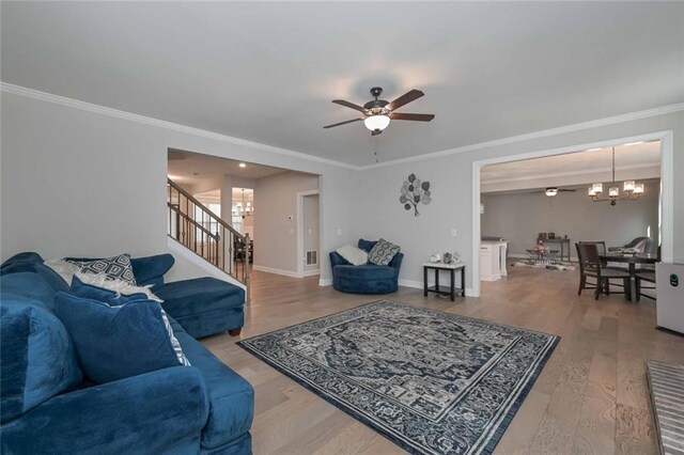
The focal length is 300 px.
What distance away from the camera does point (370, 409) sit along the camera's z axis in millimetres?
2062

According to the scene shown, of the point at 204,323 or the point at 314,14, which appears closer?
the point at 314,14

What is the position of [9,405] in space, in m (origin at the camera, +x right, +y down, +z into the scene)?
(-1.10, 0.59, 0.99)

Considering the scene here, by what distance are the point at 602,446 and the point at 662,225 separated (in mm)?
3496

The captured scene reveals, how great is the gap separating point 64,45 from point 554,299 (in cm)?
694

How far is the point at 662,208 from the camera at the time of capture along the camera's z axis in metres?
3.72

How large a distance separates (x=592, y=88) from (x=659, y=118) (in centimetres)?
148

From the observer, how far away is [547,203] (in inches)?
435

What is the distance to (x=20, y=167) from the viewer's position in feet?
10.1

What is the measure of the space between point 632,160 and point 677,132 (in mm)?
3739

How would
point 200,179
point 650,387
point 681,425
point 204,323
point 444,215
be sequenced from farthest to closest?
point 200,179 → point 444,215 → point 204,323 → point 650,387 → point 681,425

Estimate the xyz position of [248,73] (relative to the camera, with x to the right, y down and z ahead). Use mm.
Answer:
(-873, -1442, 2779)

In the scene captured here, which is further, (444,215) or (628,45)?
(444,215)

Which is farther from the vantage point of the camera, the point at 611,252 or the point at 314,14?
the point at 611,252

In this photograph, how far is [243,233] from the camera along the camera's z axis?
41.0ft

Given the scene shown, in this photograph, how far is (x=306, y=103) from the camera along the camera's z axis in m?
3.43

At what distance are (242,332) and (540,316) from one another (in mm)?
3963

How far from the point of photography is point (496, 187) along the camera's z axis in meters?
9.05

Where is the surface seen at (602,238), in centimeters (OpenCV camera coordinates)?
(874, 38, 1000)

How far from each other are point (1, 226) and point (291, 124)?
326 cm

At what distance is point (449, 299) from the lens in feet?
16.5

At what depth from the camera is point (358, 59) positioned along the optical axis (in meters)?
2.55

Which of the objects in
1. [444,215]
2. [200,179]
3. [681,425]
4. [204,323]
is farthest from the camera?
[200,179]
